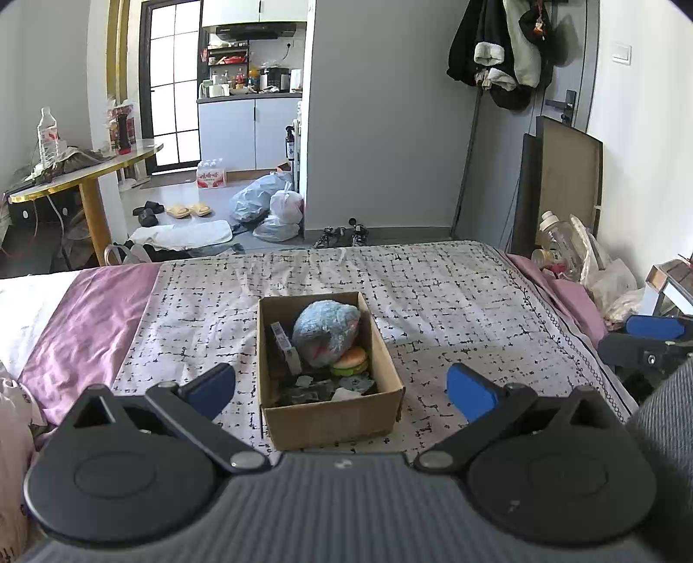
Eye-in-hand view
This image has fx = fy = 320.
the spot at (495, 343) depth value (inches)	22
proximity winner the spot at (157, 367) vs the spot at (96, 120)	spot at (157, 367)
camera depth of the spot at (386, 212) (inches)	72
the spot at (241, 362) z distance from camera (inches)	20
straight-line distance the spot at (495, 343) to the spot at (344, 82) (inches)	55
